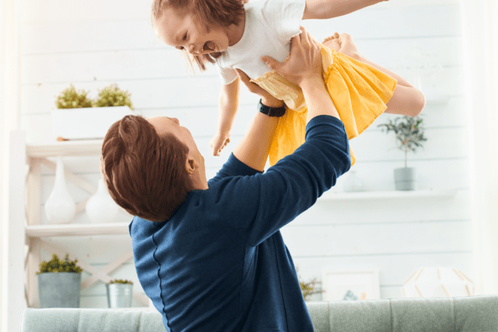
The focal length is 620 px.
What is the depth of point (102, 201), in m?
3.064
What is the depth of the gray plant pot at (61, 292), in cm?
295.9
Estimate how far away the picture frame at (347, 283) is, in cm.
312.5
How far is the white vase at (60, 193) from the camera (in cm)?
308.4
